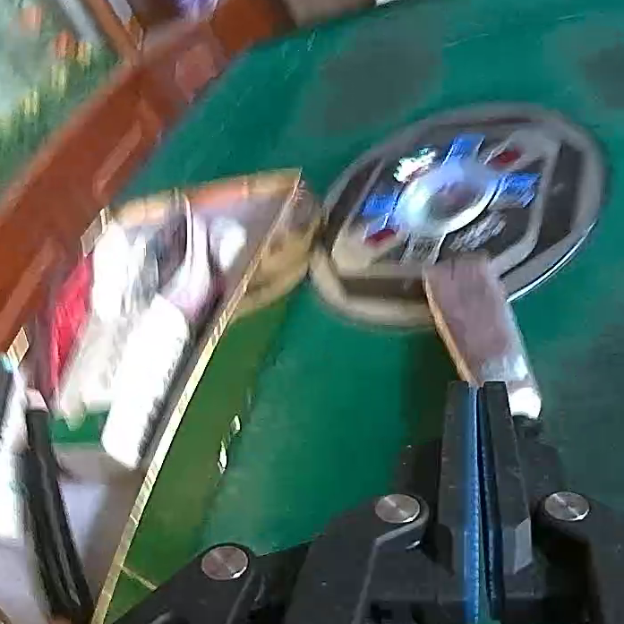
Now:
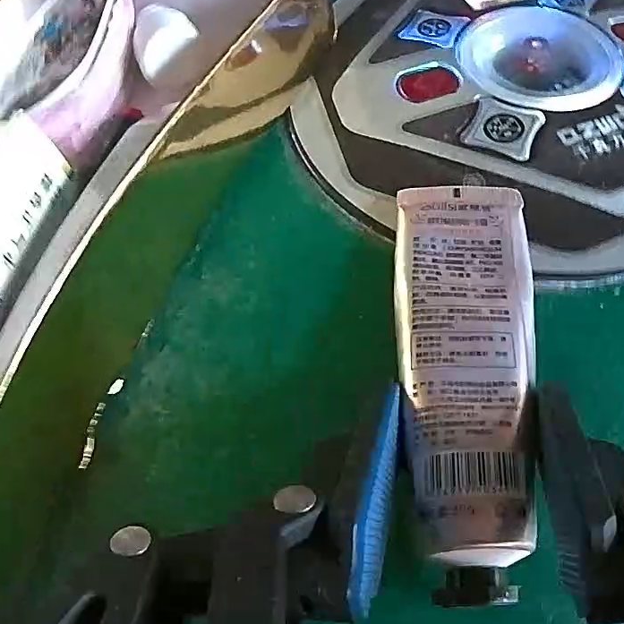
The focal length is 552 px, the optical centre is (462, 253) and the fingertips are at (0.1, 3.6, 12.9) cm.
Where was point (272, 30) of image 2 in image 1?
[289, 227]
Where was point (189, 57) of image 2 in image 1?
[244, 252]
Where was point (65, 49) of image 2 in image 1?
[167, 258]
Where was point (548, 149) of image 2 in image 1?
[447, 251]
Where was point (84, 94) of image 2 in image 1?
[191, 283]
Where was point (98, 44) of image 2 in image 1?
[190, 250]
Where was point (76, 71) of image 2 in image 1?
[181, 270]
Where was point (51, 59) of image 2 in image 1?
[162, 266]
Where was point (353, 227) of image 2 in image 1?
[355, 328]
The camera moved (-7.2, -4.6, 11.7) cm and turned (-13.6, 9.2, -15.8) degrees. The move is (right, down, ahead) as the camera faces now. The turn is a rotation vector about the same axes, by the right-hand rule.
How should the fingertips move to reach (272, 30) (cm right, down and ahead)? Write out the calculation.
Same point in image 1: (289, 227)
Lens distortion: too large to triangulate
Depth ≈ 15.6 cm
Right of the camera ≈ -6.0 cm
Down from the camera ≈ -7.0 cm
Offset = (right, down, depth) - fingertips = (-6.0, -7.0, 15.6) - (0.1, 3.6, 12.9) = (-6.1, -10.6, 2.7) cm
If I closed now, would that point be between the fingertips? no
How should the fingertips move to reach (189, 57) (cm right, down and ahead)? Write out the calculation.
Same point in image 1: (244, 252)
Lens distortion: too large to triangulate
Depth ≈ 17.4 cm
Right of the camera ≈ -10.0 cm
Down from the camera ≈ -7.1 cm
Offset = (right, down, depth) - fingertips = (-10.0, -7.1, 17.4) - (0.1, 3.6, 12.9) = (-10.1, -10.7, 4.5) cm
If I closed now, would that point be between the fingertips? no
